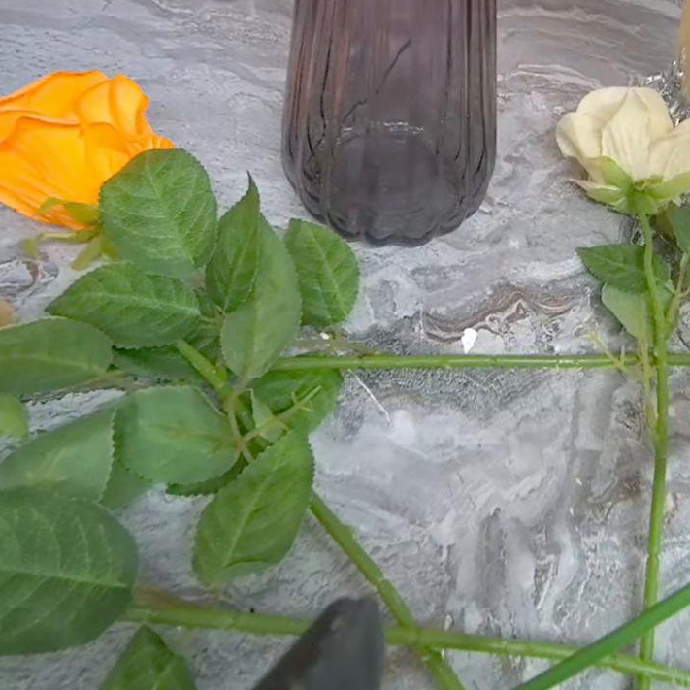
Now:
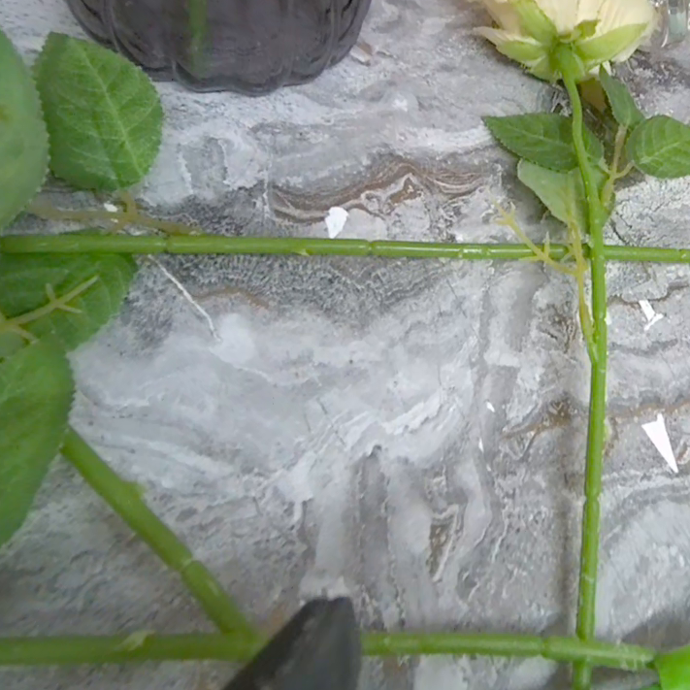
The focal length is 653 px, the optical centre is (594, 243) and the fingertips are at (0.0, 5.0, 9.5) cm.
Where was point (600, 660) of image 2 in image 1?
[655, 676]
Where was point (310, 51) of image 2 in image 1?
[451, 210]
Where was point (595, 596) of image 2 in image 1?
[655, 632]
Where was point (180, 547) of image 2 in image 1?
[376, 570]
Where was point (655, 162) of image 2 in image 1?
out of view
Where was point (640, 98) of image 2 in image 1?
out of view
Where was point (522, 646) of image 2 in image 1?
[596, 659]
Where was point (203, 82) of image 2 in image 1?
[380, 240]
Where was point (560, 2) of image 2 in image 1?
[634, 159]
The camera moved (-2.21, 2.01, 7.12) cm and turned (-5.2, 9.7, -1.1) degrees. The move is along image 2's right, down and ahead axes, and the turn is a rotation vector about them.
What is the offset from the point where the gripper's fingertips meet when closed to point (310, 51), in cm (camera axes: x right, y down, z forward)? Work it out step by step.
In image 1: (451, 210)
Lens distortion: small, but non-square pixels can throw off triangulation
Depth ≈ 23.0 cm
Right of the camera ≈ -10.0 cm
Down from the camera ≈ -6.3 cm
From the fingertips = (right, down, depth) - fingertips = (-10.0, -6.3, 23.0) - (0.0, 5.0, 9.5) = (-10.0, -11.3, 13.5) cm
Between the fingers? no
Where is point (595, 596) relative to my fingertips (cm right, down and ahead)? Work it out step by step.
In image 1: (655, 632)
Lens distortion: small
Without the rotation = (655, 632) rotated by (5.2, -9.7, 1.1) degrees = (537, 555)
Shift in x = 537 - 595 = -58 px
Pixels from centre = 537 - 594 = -57 px
Depth = (focal length × move right - pixels from centre × move ahead) / shift = (653 × (-2.21) - (-57) × 7.12) / (-58) = (-1443.13 - (-405.84)) / (-58) = -1037.29 / (-58) = 17.9 cm
Right of the camera ≈ 0.0 cm
Down from the camera ≈ 9.1 cm
From the fingertips = (right, down, depth) - fingertips = (0.0, 9.1, 17.9) - (0.0, 5.0, 9.5) = (0.0, 4.1, 8.4) cm
Between the fingers? no
